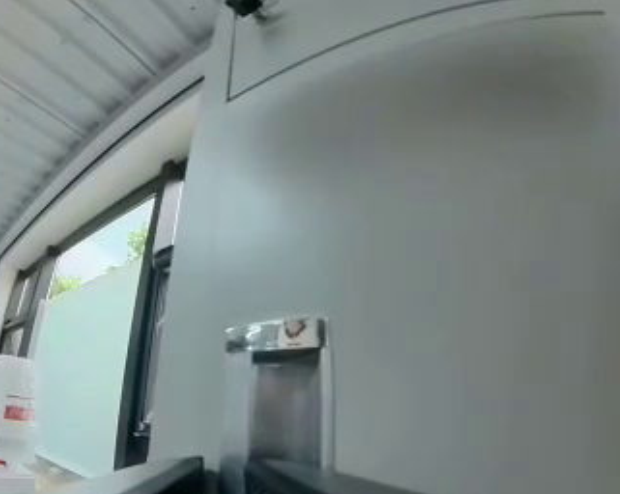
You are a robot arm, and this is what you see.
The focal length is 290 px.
### Which object has the greater depth, the spot at (87, 224) or the spot at (165, 448)?
(1) the spot at (87, 224) (2) the spot at (165, 448)
1

### how much further back is the spot at (56, 170) compared to the spot at (344, 423)
(1) 21.2 inches (2) 64.2 inches (3) 36.9 inches (4) 111.5 inches
2

### What's the camera depth reading for the spot at (252, 444)?
(1) 2.3 inches (2) 3.6 inches
2

### does the spot at (420, 371) sit further than 2 inches away from the lens
(1) Yes (2) No
1

### how far away is the spot at (87, 224) from the spot at (165, 448)
(1) 99.2 inches (2) 62.5 inches
1

### Distance of the spot at (107, 188) from the lens?
(1) 32.4 inches (2) 67.4 inches
2

